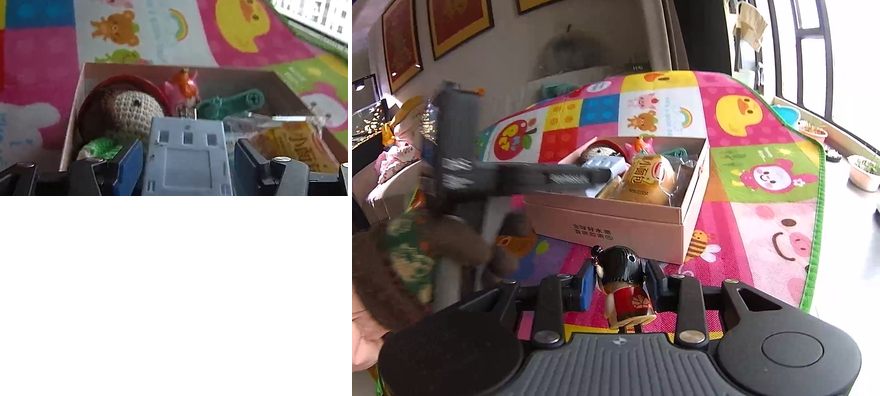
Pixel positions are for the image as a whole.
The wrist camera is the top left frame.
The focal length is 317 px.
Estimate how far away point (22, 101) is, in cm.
32.3
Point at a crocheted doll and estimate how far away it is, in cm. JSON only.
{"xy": [127, 111], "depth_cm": 21.6}
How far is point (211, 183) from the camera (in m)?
0.118
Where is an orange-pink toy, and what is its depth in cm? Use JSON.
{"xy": [184, 90], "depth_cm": 27.6}
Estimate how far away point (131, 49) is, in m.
0.434
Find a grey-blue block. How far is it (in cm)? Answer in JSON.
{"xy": [186, 162], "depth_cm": 12.8}
